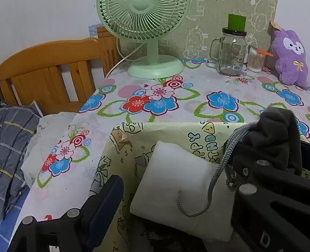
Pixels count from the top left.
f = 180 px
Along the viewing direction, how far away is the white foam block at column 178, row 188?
0.144 m

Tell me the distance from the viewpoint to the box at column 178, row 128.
0.161 m

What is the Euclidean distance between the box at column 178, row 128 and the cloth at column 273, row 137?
0.087 m

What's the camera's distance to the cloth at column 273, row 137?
0.089 m

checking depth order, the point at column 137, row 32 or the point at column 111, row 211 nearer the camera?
The point at column 111, row 211

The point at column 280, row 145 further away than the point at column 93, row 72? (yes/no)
No

